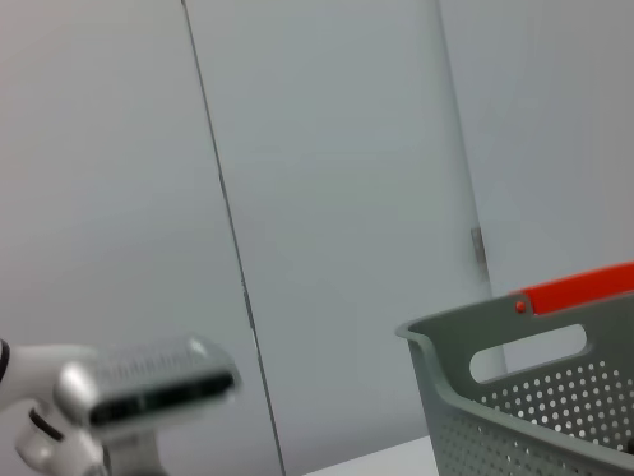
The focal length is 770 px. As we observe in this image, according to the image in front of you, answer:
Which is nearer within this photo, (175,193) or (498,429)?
(498,429)

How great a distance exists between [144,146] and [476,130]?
40.1 cm

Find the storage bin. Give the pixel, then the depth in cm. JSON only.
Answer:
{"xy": [584, 446], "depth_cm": 38.2}

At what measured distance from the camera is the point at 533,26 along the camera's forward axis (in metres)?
0.831

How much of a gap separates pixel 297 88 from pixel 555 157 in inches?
12.60

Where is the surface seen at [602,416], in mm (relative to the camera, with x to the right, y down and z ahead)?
(237, 148, 642)

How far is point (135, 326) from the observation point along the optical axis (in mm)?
940

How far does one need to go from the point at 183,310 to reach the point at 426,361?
1.602 feet

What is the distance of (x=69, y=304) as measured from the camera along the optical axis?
92.9 centimetres

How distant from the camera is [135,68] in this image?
0.928m

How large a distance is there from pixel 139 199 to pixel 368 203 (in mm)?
279

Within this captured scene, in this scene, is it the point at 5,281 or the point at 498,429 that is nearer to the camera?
the point at 498,429

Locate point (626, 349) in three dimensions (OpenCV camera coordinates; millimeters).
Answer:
(259, 93, 648)

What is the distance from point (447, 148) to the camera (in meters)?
0.974

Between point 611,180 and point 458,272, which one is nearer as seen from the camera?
point 611,180

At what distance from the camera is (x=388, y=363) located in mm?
978

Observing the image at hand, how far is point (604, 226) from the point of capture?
2.568 ft

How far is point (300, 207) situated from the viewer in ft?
3.144
